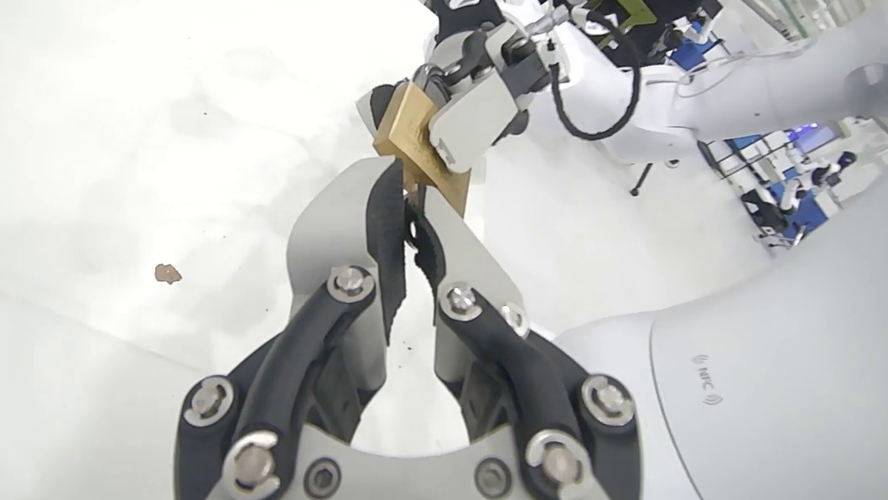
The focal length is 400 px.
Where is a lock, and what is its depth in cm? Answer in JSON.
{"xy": [413, 135], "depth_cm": 13.3}
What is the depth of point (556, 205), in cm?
209.0
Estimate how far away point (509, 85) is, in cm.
16.2
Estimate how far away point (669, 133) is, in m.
0.473
